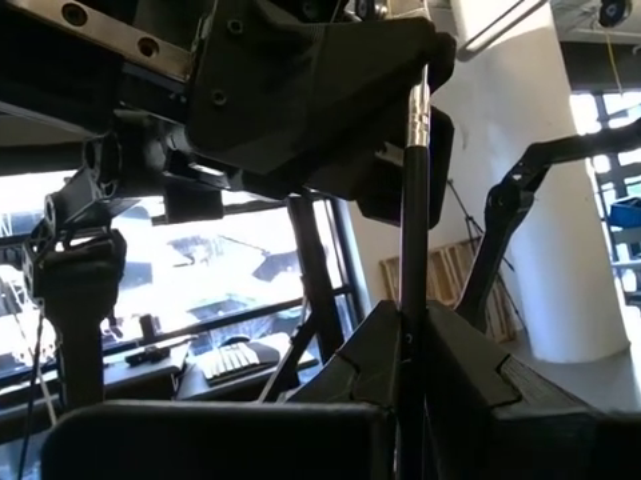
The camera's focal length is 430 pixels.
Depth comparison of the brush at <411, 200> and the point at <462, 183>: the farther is the point at <462, 183>.
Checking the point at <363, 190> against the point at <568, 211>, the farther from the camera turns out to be the point at <568, 211>.
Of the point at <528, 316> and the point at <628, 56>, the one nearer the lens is the point at <528, 316>.
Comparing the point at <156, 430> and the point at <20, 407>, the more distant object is the point at <20, 407>.
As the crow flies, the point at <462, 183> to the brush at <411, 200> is 3.7 m.
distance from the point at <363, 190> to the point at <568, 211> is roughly 3.4 m
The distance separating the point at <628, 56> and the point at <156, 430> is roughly 6.5 m.
